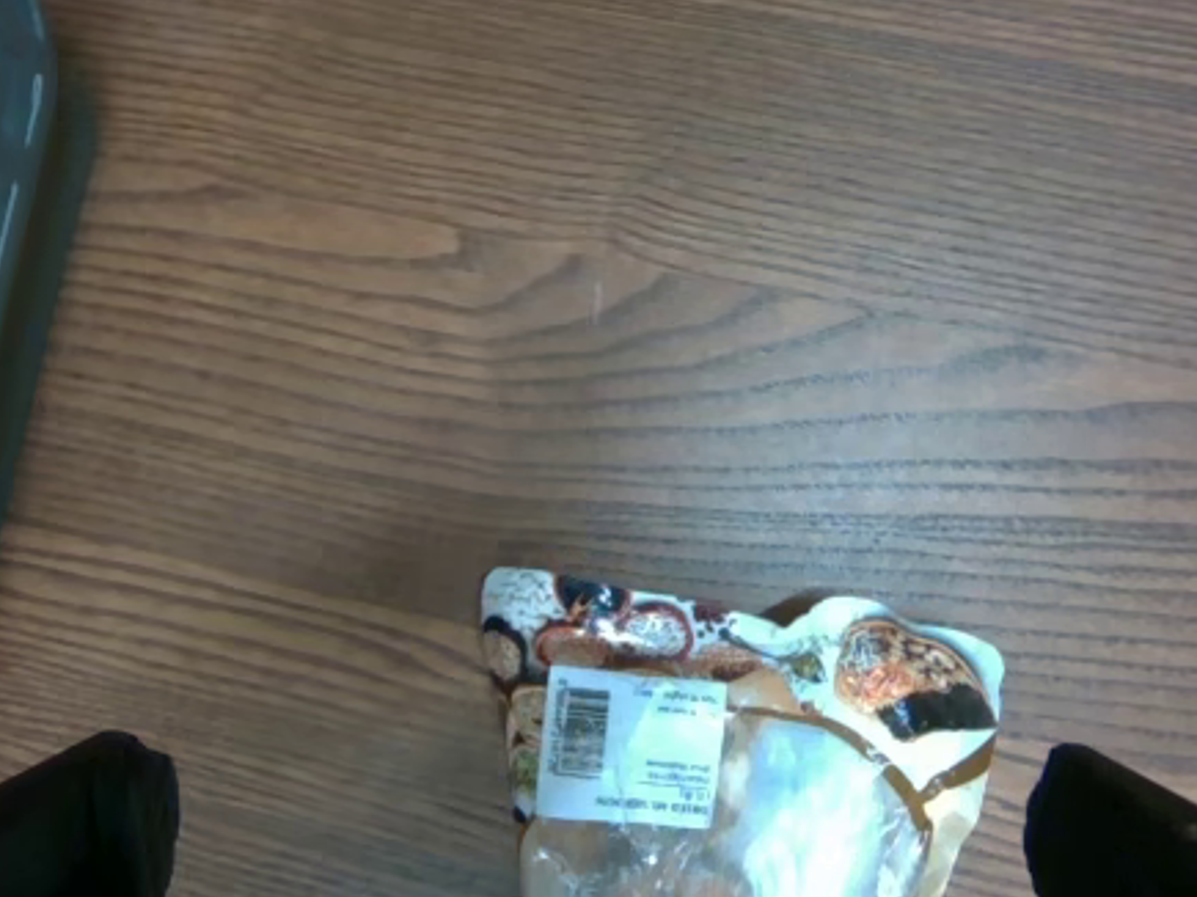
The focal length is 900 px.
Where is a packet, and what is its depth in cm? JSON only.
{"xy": [747, 755], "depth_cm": 24.8}
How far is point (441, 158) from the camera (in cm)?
29.0
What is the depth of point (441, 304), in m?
0.286
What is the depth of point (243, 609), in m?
0.282
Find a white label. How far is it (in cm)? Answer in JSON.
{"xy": [631, 727], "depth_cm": 24.2}
